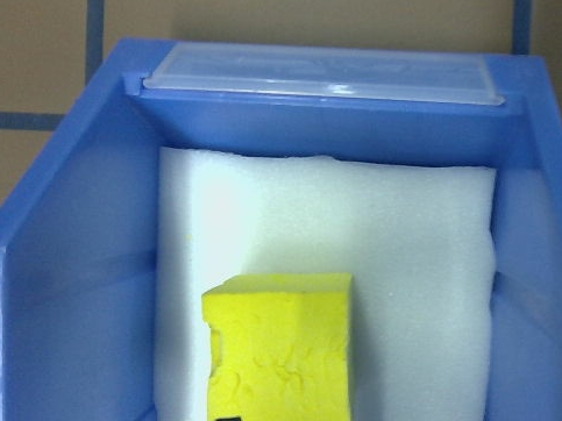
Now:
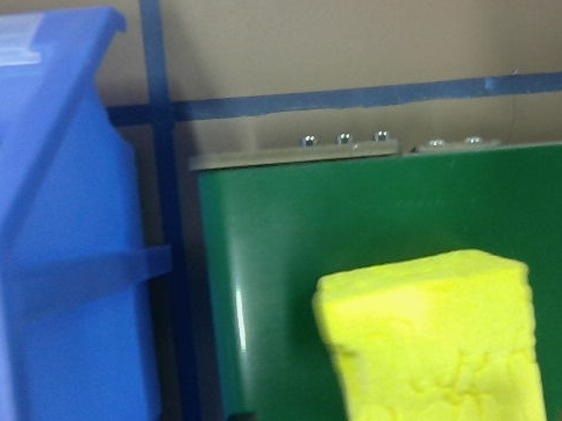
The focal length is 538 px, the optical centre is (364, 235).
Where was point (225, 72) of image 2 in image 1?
out of view
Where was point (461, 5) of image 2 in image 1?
out of view
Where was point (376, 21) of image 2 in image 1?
out of view
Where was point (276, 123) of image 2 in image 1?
out of view
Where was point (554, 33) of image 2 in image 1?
out of view
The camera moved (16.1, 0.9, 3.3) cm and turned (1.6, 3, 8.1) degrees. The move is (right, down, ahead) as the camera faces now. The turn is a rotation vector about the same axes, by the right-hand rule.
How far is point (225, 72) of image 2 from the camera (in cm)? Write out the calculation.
In image 1: out of view, so can't triangulate
Depth by eye ~ 26.7 cm
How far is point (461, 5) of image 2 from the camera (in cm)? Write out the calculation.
In image 1: out of view, so can't triangulate
Depth by eye ~ 26.8 cm
